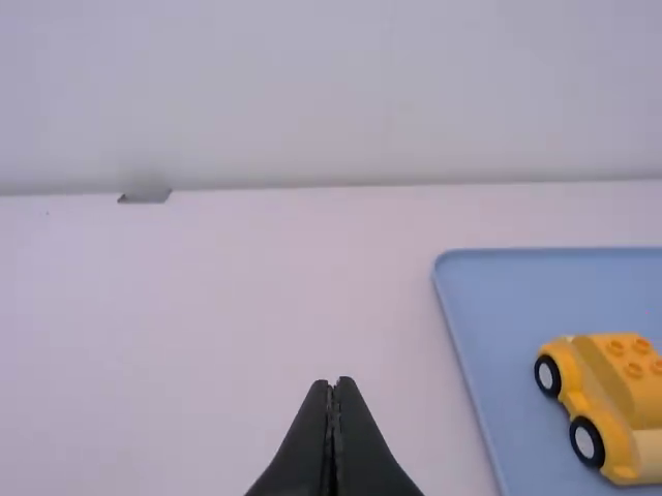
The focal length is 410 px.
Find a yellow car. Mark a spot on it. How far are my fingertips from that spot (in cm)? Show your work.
Where the fingertips would meet: pixel (335, 401), depth ≈ 9.5 cm
Yellow car: pixel (610, 408), depth ≈ 23.9 cm
Ahead = object depth − fingertip depth = 23.9 − 9.5 = 14.4 cm
Right of the fingertips ≈ 16.5 cm
Down from the fingertips ≈ 5.8 cm
Total distance = √(ahead² + right² + down²) = √(14.4² + 16.5² + 5.8²) = 22.7 cm
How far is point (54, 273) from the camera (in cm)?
41.3
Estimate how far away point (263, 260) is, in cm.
42.7
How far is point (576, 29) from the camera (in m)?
0.48
